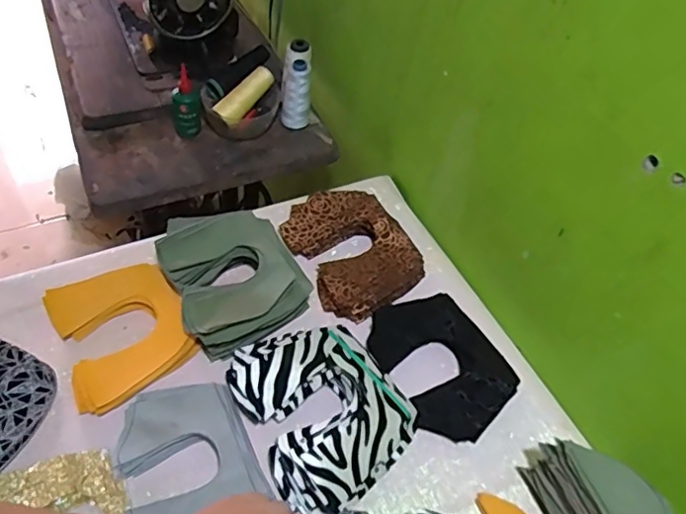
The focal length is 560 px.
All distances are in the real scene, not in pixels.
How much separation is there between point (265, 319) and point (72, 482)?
0.805 feet

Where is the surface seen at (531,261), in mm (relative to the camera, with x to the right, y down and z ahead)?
(198, 2, 635)

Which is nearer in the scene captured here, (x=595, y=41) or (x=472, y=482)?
(x=595, y=41)

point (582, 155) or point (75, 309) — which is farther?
point (75, 309)

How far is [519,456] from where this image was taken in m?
0.62

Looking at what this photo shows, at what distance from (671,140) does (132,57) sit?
2.704 feet

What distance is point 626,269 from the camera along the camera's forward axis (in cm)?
53.3

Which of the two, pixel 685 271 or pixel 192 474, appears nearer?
pixel 685 271

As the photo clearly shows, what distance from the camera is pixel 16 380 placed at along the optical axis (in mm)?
559

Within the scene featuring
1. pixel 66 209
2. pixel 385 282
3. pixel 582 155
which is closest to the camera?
pixel 582 155

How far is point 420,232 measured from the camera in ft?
2.55

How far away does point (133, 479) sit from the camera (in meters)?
0.55

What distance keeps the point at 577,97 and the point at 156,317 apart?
495 mm

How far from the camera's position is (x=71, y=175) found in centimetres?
152.7

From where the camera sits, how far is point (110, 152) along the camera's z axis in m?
0.80

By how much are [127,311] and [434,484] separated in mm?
380

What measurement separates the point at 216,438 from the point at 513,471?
301mm

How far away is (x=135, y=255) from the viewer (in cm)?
68.3

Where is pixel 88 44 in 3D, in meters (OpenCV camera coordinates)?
(-0.461, -0.384, 0.925)

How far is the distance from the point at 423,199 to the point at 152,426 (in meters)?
0.45

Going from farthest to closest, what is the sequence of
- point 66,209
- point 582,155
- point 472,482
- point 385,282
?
point 66,209 > point 385,282 > point 472,482 > point 582,155

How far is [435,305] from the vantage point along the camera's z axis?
0.68 meters

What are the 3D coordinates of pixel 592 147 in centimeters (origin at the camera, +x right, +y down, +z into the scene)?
(21.6, -9.8, 51.8)
